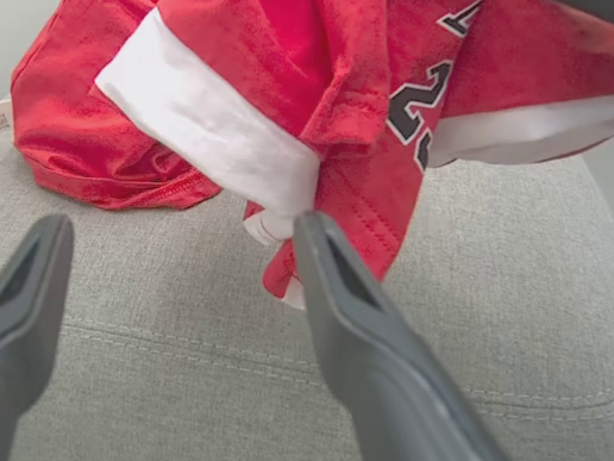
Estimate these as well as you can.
Is the spot at pixel (495, 49) further away from the camera than the spot at pixel (45, 312)? True or false?
Answer:
True
Camera distance of the spot at pixel (578, 379)?
Answer:
11.8 inches
depth of the spot at pixel (111, 294) relative to the spot at pixel (231, 48), how much more
Answer:
5.1 inches
Less than 29 inches between the lens and the spot at pixel (467, 367)? True or false?
Answer:
True
please estimate depth for the spot at pixel (236, 322)
Answer:
12.0 inches
How far is the spot at pixel (467, 367) to the spot at pixel (495, 49)?
Answer:
6.2 inches
Give an estimate of the distance between the spot at pixel (45, 312) and the spot at pixel (231, 48).
Answer:
4.8 inches
Can you measure the spot at pixel (236, 322) to the spot at pixel (578, 379)?
Answer:
6.4 inches
